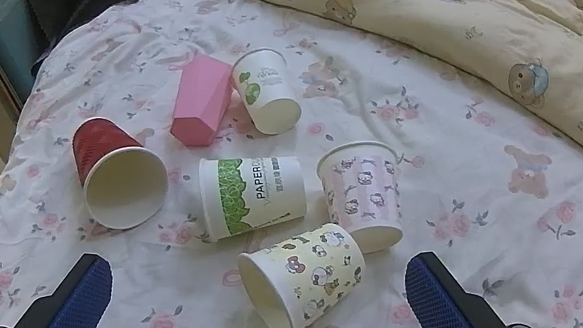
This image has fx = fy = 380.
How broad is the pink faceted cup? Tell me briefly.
The breadth of the pink faceted cup is about 6.0 centimeters.
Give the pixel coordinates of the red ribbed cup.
(114, 174)
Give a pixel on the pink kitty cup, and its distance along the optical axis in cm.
(362, 195), 27.1 centimeters
